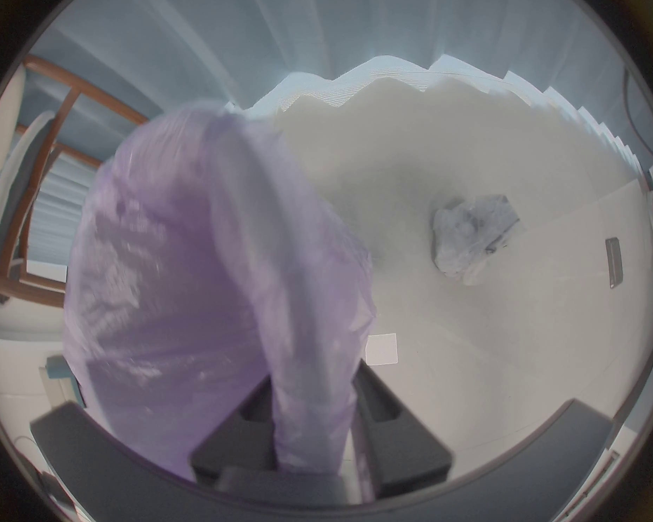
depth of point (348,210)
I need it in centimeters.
~28.1 cm
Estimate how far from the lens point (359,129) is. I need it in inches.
~11.8 in
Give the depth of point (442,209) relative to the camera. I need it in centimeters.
~24.5 cm
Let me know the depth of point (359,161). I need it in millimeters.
~290 mm
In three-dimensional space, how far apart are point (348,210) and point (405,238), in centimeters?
~9.8 cm
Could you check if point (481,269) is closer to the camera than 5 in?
no
